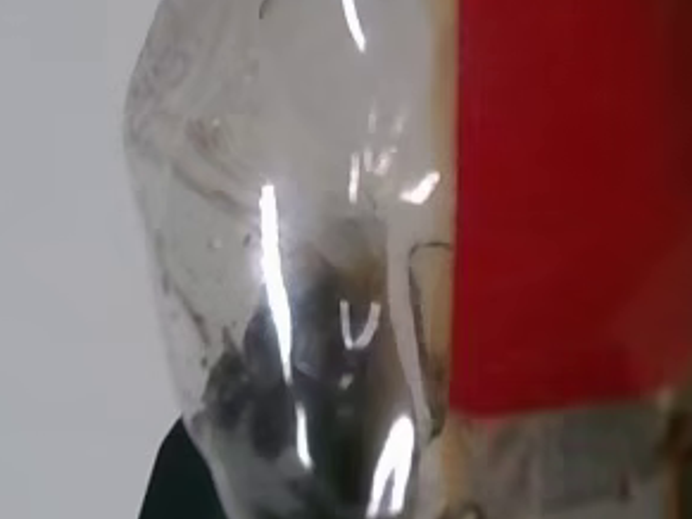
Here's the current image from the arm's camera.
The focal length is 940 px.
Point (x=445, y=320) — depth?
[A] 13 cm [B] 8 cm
[B] 8 cm
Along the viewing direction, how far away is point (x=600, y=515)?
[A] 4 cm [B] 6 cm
[B] 6 cm
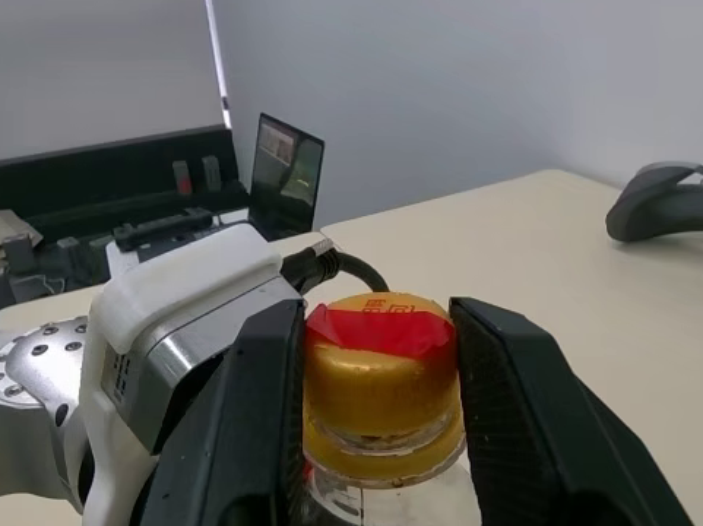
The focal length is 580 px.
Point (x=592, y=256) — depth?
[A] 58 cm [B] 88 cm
[A] 58 cm
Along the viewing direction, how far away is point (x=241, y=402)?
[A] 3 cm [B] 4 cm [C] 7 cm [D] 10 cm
[C] 7 cm
